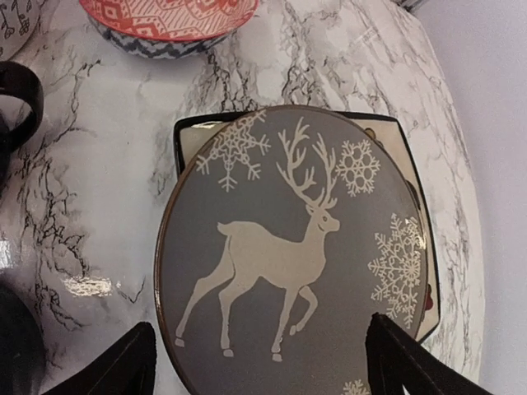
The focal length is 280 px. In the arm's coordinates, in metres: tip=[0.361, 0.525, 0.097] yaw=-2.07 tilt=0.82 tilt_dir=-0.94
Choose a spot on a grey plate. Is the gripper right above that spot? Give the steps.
Grey plate: at (277, 269)
Going straight down, the gripper lands at: (222, 320)
Error right in the image ≈ 0.034 m
Error up in the image ≈ 0.026 m
Image right, in the arm's axes = (cos(yaw), sin(yaw)) = (cos(-2.07), sin(-2.07)) = (-0.479, -0.878)
Image up, in the arm's axes = (-sin(yaw), cos(yaw)) = (0.878, -0.479)
Move = error right × image right + error up × image up = 0.034 × (-0.479, -0.878) + 0.026 × (0.878, -0.479) = (0.007, -0.042) m
New position = tip + move = (0.361, 0.525) + (0.007, -0.042) = (0.368, 0.483) m
Length of the move = √(0.007² + (-0.042)²) = 0.043 m
Lined up (within 0.02 m)? 0.043 ≥ 0.02, so no
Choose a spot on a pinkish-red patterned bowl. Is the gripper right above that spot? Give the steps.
Pinkish-red patterned bowl: at (170, 20)
Going straight down, the gripper lands at: (222, 320)
Error right in the image ≈ -0.042 m
Error up in the image ≈ 0.199 m
Image right, in the arm's axes = (cos(yaw), sin(yaw)) = (cos(-2.07), sin(-2.07)) = (-0.479, -0.878)
Image up, in the arm's axes = (-sin(yaw), cos(yaw)) = (0.878, -0.479)
Move = error right × image right + error up × image up = -0.042 × (-0.479, -0.878) + 0.199 × (0.878, -0.479) = (0.195, -0.058) m
New position = tip + move = (0.361, 0.525) + (0.195, -0.058) = (0.556, 0.467) m
Length of the move = √(0.195² + (-0.058)²) = 0.203 m
Lined up (within 0.02 m)? 0.203 ≥ 0.02, so no
